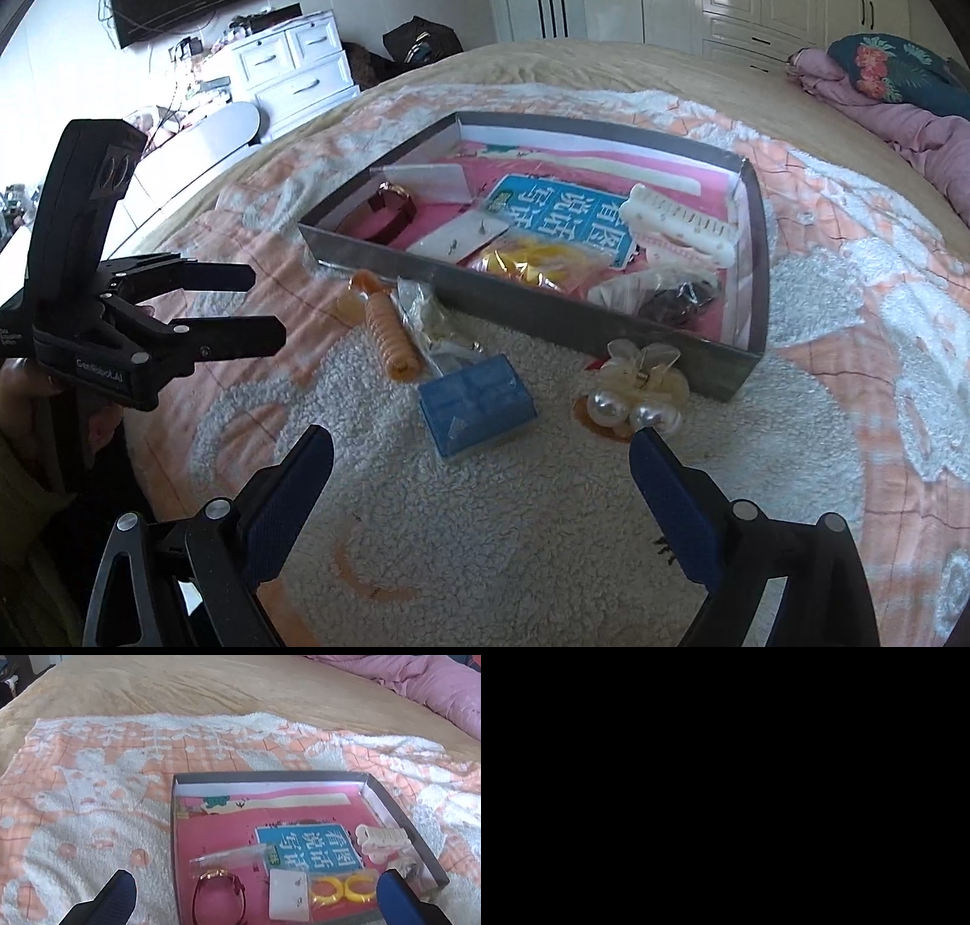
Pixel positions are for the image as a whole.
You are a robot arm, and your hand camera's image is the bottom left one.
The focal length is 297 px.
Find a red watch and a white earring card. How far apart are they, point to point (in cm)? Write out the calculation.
Red watch: at (219, 900), depth ≈ 27.6 cm
White earring card: at (289, 896), depth ≈ 28.6 cm
Difference across the image ≈ 7.0 cm
Depth difference = 28.6 - 27.6 = 1.0 cm
Distance = √(difference across the image² + depth difference²) = √(7.0² + 1.0²) = 7.1 cm
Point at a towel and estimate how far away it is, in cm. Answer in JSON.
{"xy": [86, 823], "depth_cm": 33.3}
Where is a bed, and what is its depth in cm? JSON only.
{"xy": [183, 680], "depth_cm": 86.8}
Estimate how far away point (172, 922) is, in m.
0.255
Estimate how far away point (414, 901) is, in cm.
8.3
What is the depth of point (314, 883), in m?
0.301
